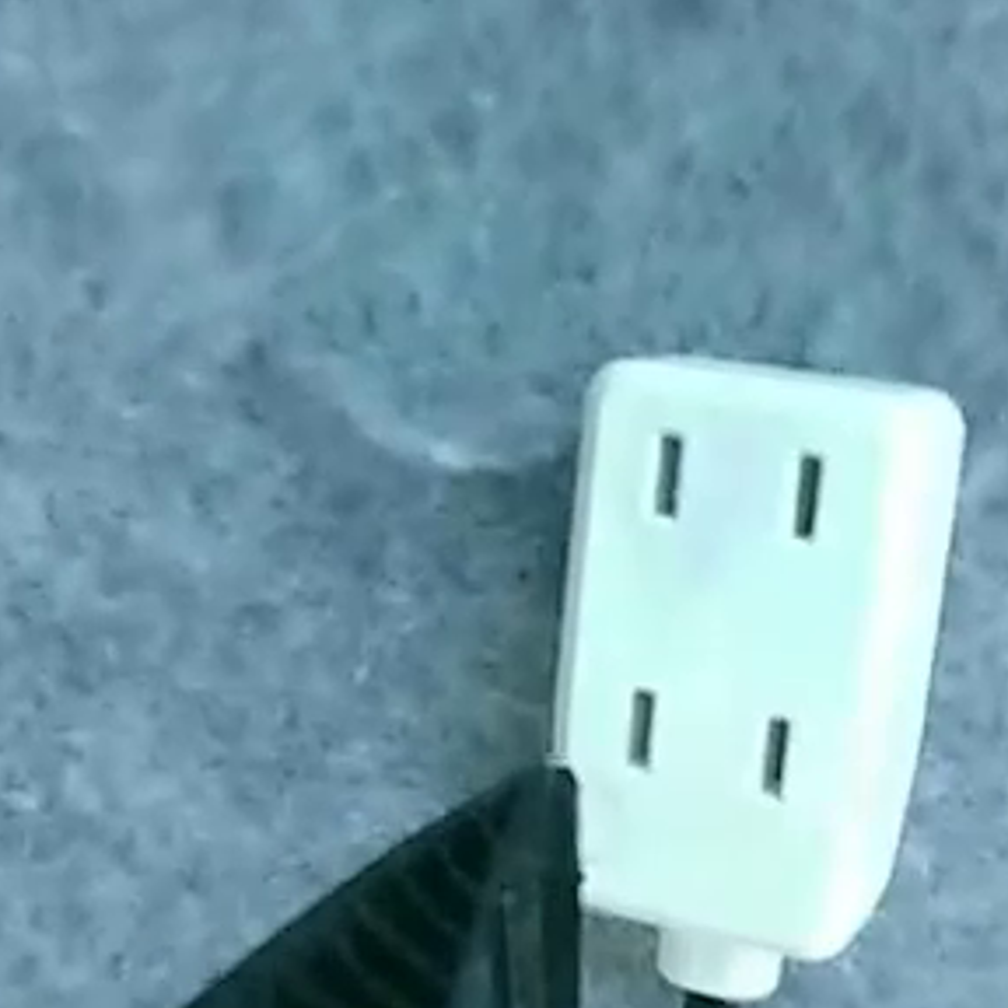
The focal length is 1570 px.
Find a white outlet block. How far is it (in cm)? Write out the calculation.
Position in the image: (757, 645)
Opposite edges: (560, 656), (924, 706)
Size in pixels = sqrt((924 - 560)**2 + (706 - 656)**2) = 367 px
Actual size ~ 3.2 cm
Distance = focal length * actual size / size in pixels = 1570 * 3.2 / 367 = 13.7 cm
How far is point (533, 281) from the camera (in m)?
0.143
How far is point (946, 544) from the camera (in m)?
0.136
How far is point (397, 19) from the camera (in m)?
0.139
